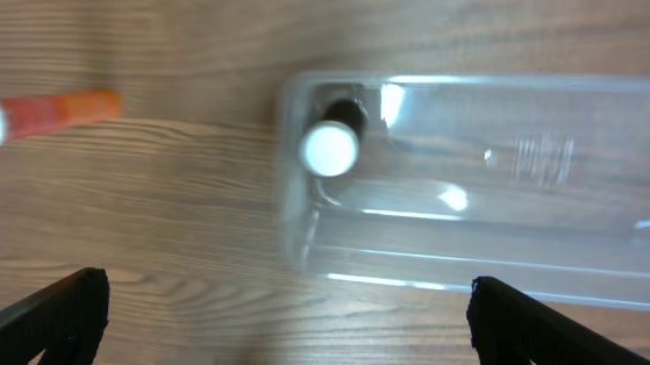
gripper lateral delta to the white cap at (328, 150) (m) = right by 0.024
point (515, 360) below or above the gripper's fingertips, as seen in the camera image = below
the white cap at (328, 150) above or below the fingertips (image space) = above
